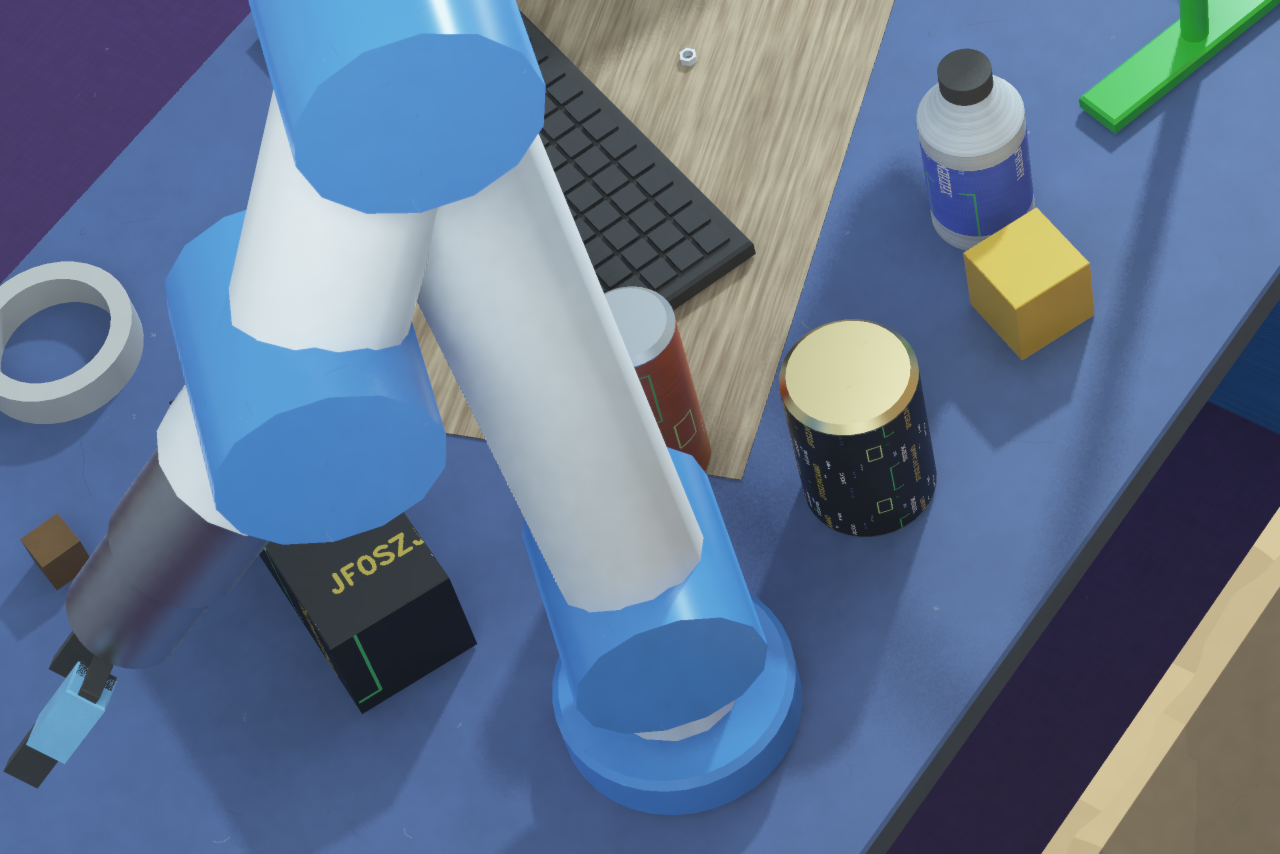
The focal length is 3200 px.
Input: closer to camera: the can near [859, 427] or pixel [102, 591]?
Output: pixel [102, 591]
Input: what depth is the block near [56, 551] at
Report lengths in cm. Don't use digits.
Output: one hundred eighty-one centimetres
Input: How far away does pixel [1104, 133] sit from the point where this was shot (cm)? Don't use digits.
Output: one hundred eighty-eight centimetres
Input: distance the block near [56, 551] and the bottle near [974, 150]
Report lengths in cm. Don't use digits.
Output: fifty-six centimetres
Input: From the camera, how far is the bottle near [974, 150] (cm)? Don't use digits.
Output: one hundred seventy-seven centimetres
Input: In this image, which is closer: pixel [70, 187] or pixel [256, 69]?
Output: pixel [256, 69]
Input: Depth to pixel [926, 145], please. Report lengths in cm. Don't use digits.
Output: one hundred seventy-nine centimetres
